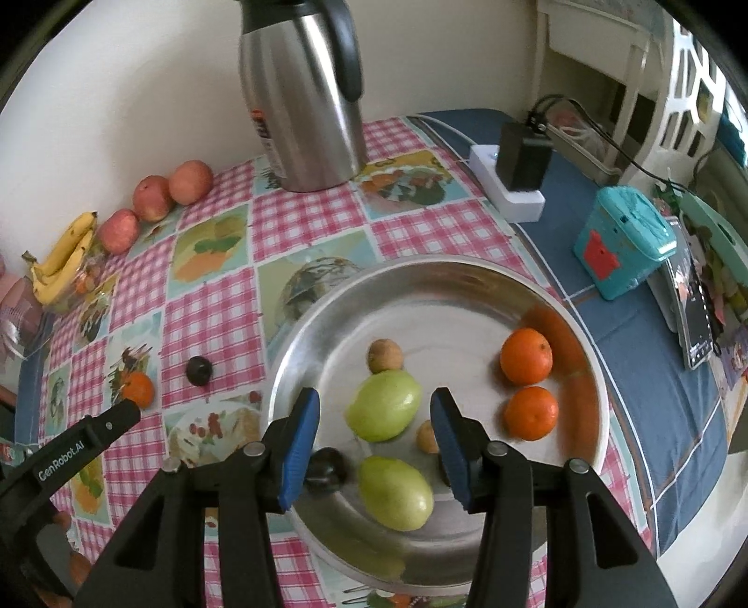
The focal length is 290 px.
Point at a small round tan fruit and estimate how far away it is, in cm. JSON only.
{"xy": [385, 355], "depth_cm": 19.1}
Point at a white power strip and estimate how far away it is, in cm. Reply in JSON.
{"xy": [518, 207], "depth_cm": 24.7}
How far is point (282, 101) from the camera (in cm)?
21.5
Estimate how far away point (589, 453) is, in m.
0.136
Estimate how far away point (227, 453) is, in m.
0.191
